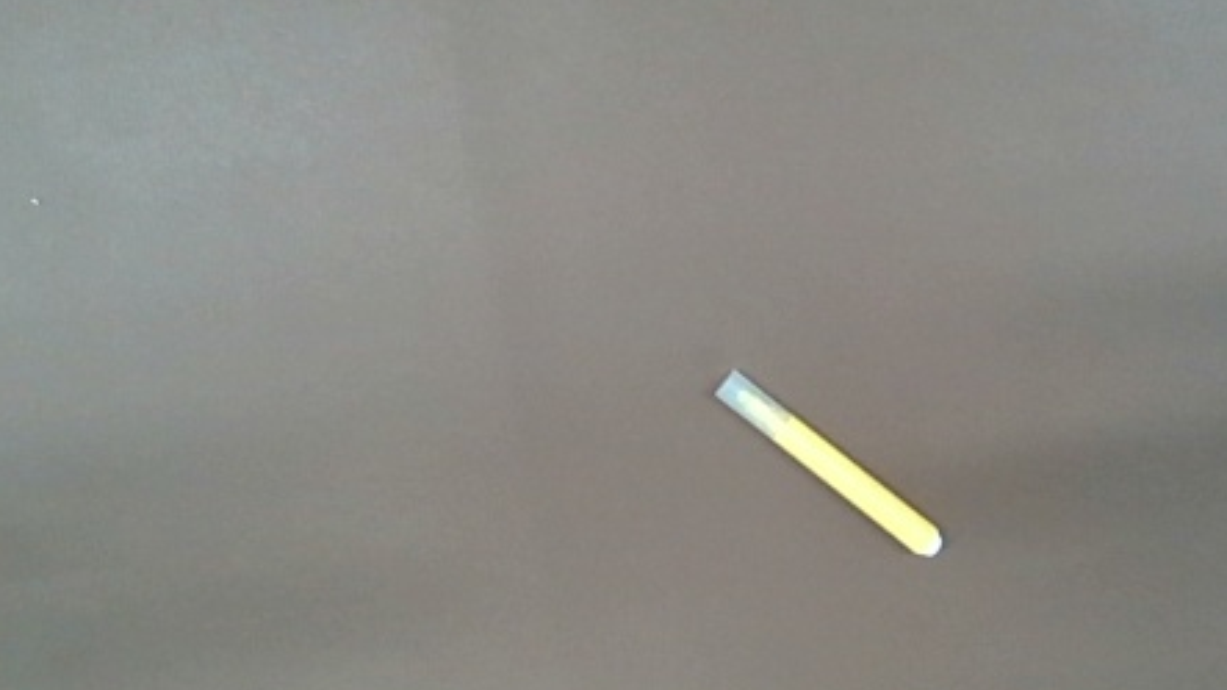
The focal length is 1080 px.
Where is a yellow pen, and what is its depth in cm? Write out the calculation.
Position in the image: (829, 464)
Edge pixels: (723, 380), (938, 550)
Span in the image = √((938 - 723)² + (550 - 380)²) = 274 px
True span ≈ 13.3 cm
Depth = focal length · true span / span in the image = 1080 · 13.3 / 274 = 52.4 cm
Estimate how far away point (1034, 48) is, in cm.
47.7
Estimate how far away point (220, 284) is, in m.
0.515
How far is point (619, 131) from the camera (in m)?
0.493
